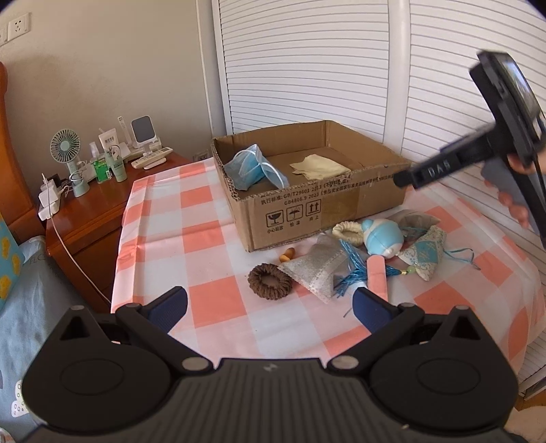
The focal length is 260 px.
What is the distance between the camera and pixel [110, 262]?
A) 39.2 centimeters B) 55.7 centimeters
B) 55.7 centimeters
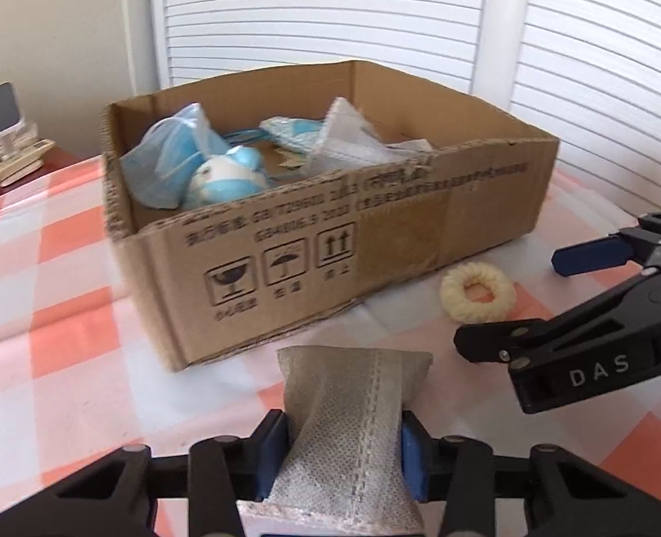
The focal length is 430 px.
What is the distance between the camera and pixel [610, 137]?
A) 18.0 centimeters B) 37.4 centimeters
B) 37.4 centimeters
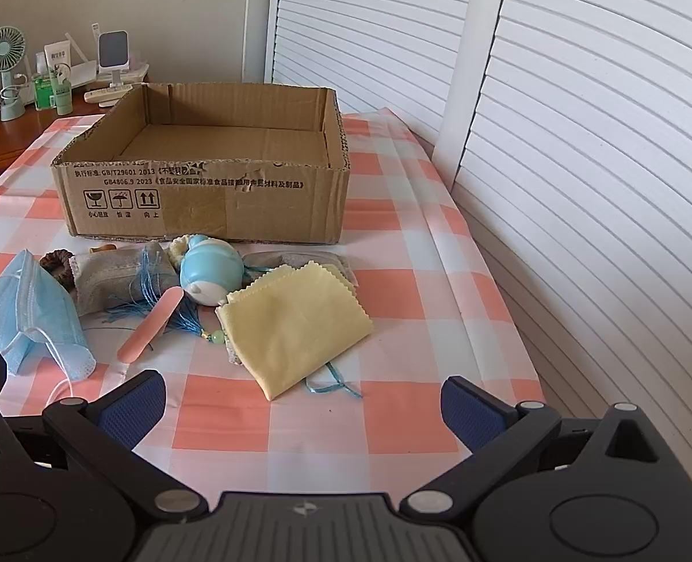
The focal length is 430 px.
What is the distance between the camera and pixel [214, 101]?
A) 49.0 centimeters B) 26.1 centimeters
A) 49.0 centimeters
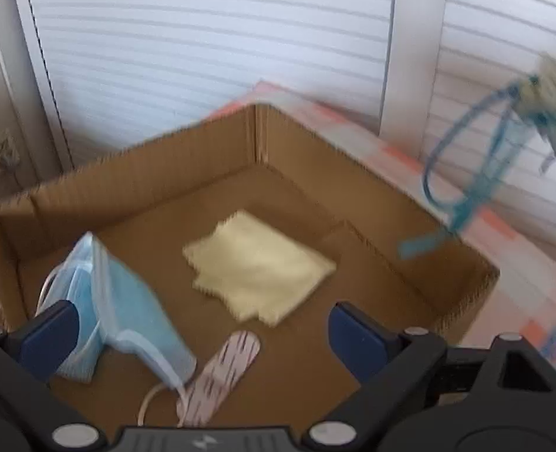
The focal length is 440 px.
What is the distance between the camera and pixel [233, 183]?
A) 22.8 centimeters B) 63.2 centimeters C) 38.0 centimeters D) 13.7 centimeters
C) 38.0 centimeters
